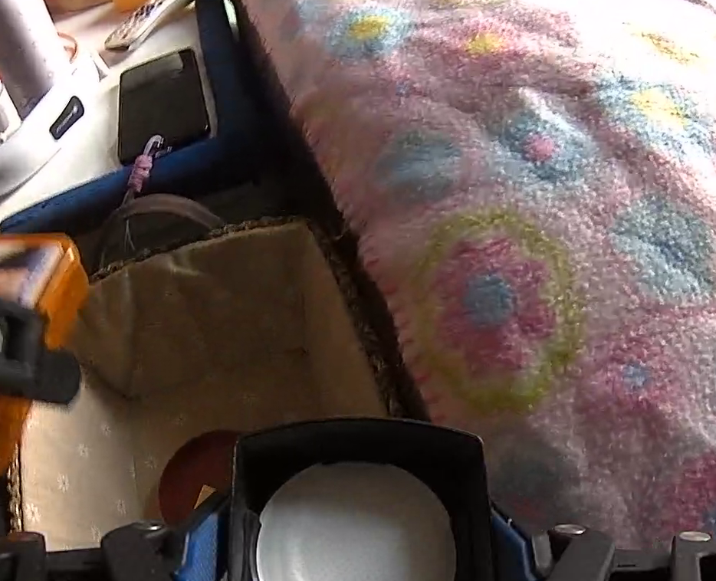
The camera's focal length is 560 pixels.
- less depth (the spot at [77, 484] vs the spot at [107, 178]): spot at [77, 484]
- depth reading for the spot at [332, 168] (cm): 29.2
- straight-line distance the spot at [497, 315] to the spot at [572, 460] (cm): 5.8
